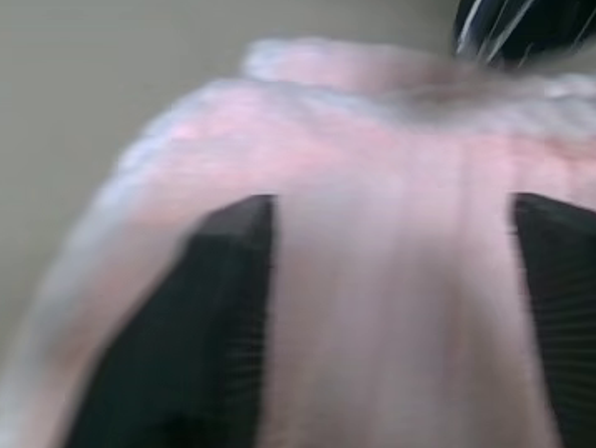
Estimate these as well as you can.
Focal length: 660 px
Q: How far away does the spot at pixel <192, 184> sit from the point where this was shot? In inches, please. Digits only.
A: 5.8
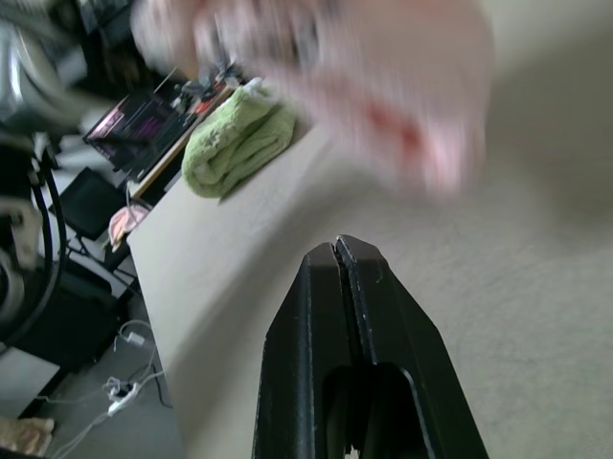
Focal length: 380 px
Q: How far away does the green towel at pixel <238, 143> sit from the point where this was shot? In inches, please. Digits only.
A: 17.1
